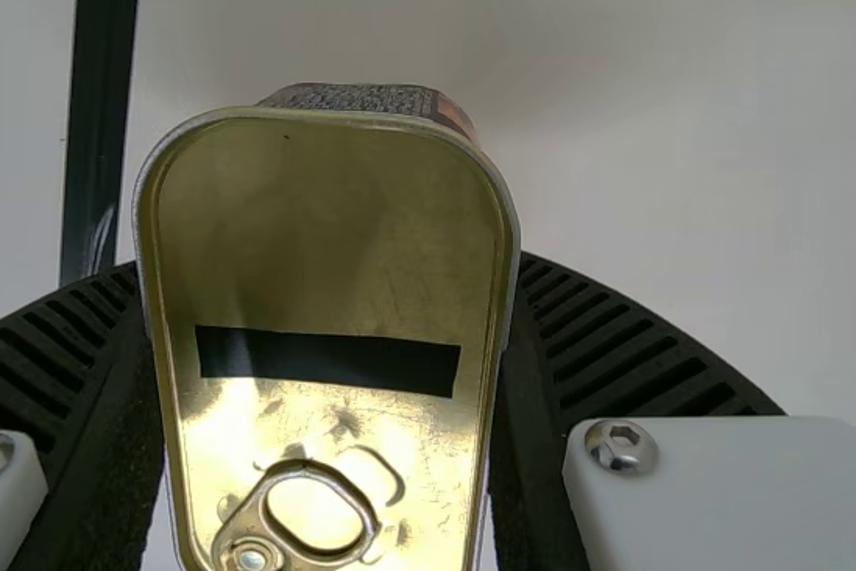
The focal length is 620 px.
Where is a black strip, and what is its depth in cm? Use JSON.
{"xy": [328, 361], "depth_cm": 9.5}
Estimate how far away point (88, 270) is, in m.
0.198
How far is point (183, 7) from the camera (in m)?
0.175
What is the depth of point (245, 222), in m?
0.090
